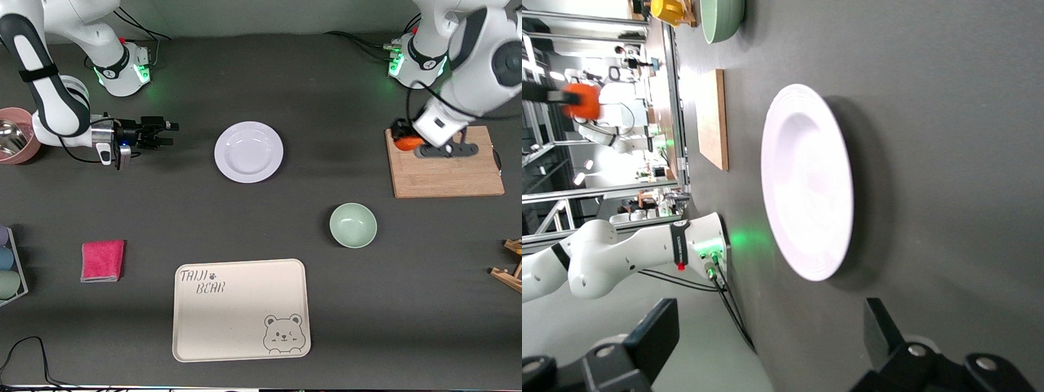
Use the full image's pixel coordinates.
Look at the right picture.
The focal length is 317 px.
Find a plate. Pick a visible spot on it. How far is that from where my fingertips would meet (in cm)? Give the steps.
Where the fingertips would meet: at (764, 312), depth ≈ 16.4 cm
Plate: at (808, 185), depth ≈ 38.3 cm
Ahead = object depth − fingertip depth = 38.3 − 16.4 = 21.9 cm
Right of the fingertips ≈ 3.9 cm
Down from the fingertips ≈ -7.5 cm
Distance = √(ahead² + right² + down²) = √(21.9² + 3.9² + (-7.5)²) = 23.5 cm
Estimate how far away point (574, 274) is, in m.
0.751
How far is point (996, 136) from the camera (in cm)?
18.4
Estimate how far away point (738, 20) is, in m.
0.535
